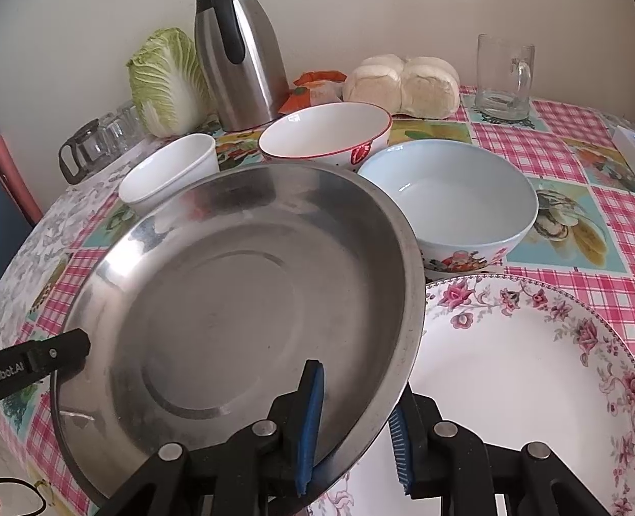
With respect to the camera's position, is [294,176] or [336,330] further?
[294,176]

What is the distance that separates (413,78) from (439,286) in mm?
292

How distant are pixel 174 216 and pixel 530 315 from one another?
0.255m

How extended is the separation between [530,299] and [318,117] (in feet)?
0.802

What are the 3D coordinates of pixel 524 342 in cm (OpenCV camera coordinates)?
(11.5, 4.5, 14.1)

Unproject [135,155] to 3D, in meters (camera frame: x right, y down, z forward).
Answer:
(-0.378, -0.218, 0.539)

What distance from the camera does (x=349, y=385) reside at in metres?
0.125

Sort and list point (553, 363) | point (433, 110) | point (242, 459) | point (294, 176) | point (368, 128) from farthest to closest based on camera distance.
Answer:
1. point (433, 110)
2. point (368, 128)
3. point (294, 176)
4. point (553, 363)
5. point (242, 459)

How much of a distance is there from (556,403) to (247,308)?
0.593 ft

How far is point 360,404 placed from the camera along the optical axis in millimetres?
112

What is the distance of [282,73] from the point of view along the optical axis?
435 mm

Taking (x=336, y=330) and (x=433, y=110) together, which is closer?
(x=336, y=330)

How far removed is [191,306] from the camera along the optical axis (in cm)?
18.8

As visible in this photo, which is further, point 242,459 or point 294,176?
point 294,176

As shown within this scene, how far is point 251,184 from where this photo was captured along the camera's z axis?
220 millimetres

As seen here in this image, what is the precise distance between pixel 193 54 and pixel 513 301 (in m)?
0.586

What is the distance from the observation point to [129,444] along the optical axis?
0.131m

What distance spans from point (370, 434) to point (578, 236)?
236 millimetres

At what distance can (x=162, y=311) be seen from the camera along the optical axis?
0.630 ft

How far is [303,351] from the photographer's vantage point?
146 mm

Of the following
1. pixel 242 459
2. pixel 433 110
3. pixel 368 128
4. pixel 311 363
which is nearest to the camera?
pixel 242 459

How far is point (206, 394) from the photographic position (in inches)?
5.65

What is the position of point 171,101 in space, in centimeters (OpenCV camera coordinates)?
(-25.8, -27.5, 45.0)
